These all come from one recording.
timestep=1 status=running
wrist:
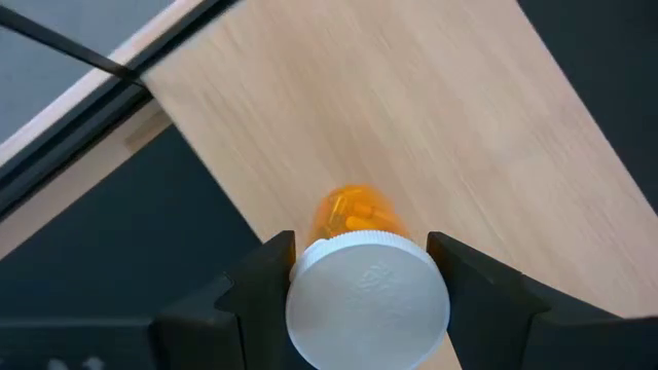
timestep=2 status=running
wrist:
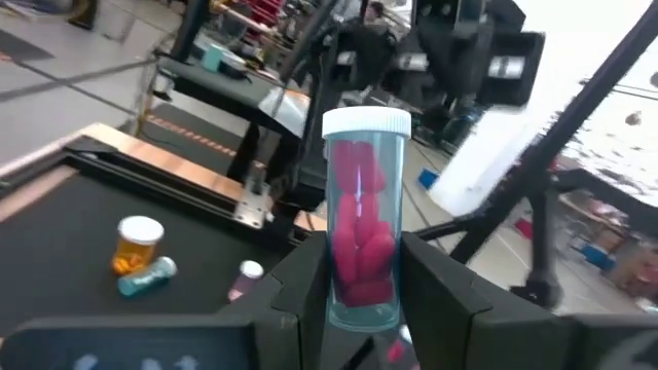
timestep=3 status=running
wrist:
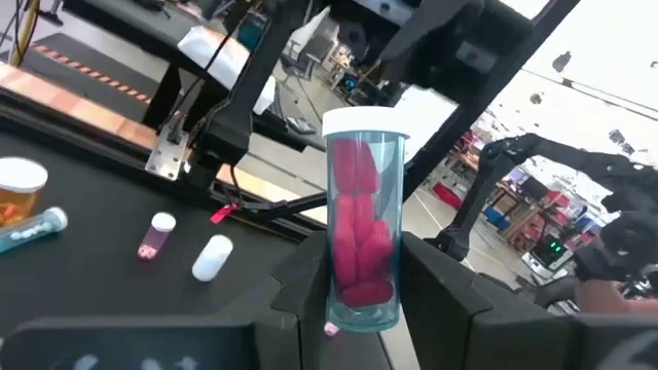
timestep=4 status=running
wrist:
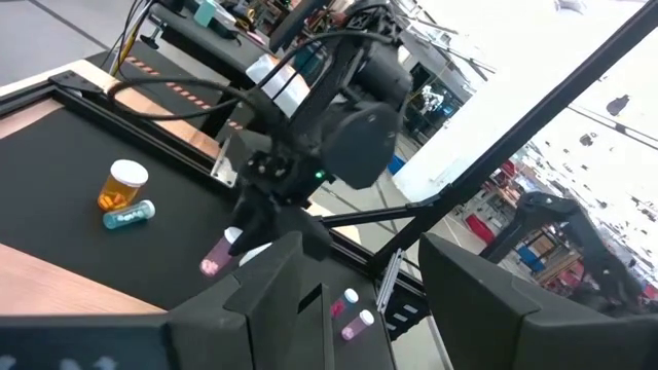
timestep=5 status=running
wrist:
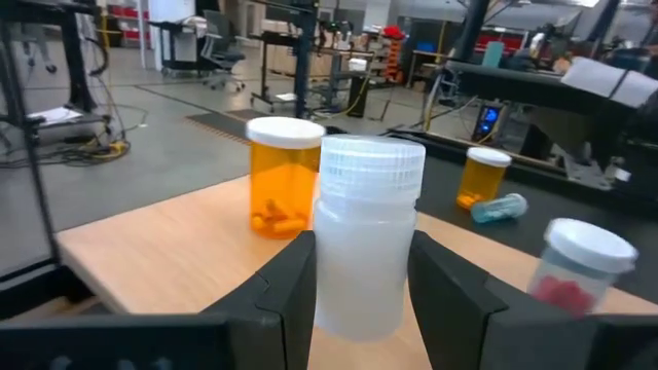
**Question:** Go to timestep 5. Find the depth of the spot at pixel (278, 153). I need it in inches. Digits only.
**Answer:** 7.1

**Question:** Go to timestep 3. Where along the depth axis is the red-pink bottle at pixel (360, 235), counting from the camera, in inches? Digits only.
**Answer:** 3.7

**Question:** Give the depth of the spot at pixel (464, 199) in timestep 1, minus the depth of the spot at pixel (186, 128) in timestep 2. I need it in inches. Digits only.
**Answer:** -97.0

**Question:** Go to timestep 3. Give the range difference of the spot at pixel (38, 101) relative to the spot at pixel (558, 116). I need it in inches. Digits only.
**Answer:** -143.6

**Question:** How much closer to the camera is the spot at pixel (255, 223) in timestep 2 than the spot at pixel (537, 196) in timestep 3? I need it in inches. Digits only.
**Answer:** 176.6

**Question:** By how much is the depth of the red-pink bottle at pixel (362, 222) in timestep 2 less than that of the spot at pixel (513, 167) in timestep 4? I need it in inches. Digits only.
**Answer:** 185.9

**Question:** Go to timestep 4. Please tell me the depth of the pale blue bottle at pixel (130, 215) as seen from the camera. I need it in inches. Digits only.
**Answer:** 18.3

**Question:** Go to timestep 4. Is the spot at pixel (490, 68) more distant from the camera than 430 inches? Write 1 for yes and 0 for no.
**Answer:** 0

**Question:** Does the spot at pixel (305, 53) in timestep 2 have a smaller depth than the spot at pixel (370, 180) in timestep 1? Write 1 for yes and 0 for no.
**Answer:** 0

